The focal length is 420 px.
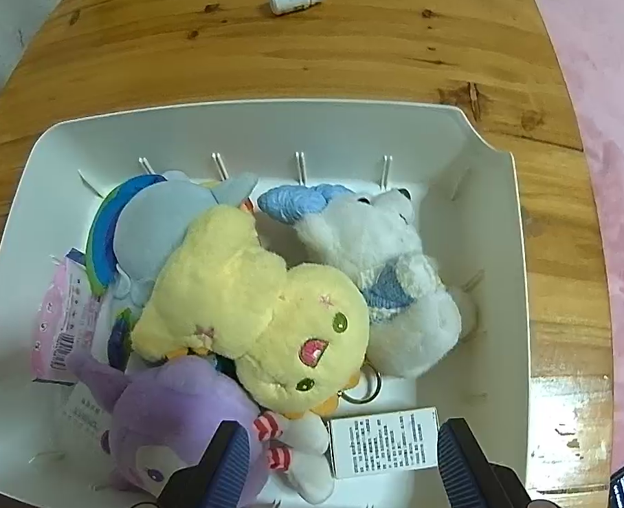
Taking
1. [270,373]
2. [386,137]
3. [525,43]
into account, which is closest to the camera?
[270,373]

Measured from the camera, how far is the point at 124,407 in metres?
0.20

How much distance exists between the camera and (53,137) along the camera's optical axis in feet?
0.84

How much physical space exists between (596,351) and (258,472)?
0.25 m

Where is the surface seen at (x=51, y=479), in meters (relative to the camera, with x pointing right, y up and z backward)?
(-0.179, -0.140, -0.213)

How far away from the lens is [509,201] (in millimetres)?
210

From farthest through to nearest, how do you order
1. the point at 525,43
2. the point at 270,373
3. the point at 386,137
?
the point at 525,43 → the point at 386,137 → the point at 270,373

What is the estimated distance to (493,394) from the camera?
203 millimetres

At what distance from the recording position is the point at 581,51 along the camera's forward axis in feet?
1.78

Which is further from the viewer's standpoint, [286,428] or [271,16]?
[271,16]

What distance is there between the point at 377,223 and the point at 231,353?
105mm

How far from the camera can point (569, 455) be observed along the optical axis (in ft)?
0.77

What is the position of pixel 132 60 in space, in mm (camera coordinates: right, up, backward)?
(-197, 216, -401)

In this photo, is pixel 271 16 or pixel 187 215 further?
pixel 271 16

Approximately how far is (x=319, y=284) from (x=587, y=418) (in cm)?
22.3

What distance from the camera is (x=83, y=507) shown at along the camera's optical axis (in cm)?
18.0

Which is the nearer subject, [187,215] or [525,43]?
[187,215]

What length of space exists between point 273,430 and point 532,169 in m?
0.29

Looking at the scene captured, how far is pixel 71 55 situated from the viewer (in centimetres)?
42.5

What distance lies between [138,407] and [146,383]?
0.01 meters

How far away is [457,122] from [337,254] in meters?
0.11

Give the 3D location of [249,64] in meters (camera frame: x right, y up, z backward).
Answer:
(-0.062, 0.184, -0.377)

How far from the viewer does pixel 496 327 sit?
21.3cm
